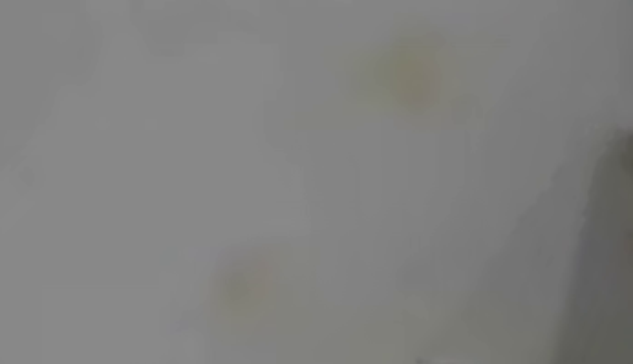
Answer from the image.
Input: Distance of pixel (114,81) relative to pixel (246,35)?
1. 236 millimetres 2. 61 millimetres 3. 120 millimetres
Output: 3.
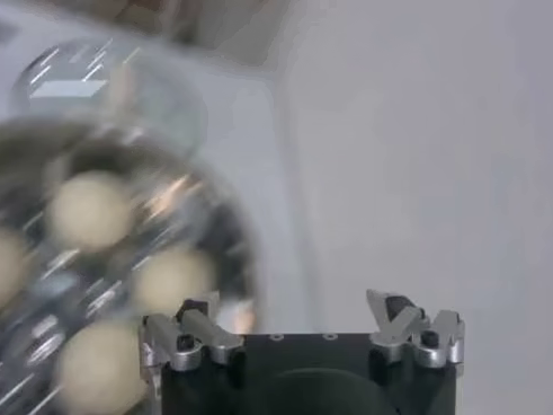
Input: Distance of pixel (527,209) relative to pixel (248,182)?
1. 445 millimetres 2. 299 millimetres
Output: 1.
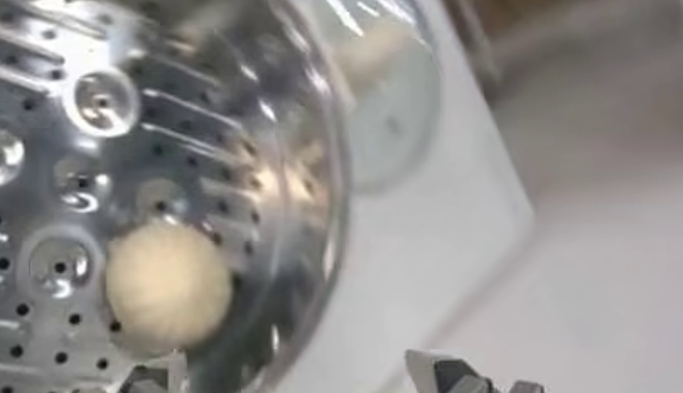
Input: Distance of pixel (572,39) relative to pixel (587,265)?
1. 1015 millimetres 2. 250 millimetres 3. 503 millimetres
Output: 1.
